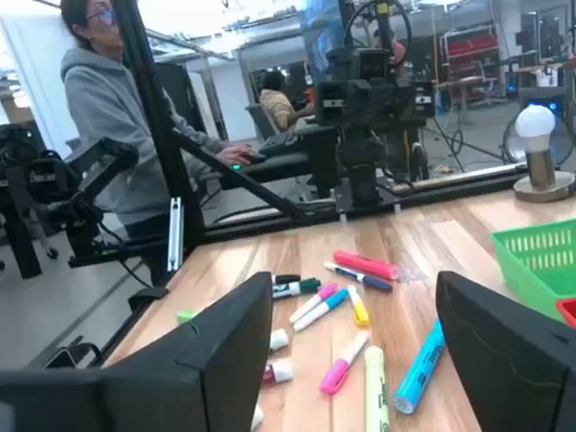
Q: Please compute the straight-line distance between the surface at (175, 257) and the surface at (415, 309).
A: Just about 46 cm.
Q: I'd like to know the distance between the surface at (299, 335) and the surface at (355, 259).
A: Roughly 17 cm.
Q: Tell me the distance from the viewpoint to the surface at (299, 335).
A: It's roughly 44 cm from the lens.
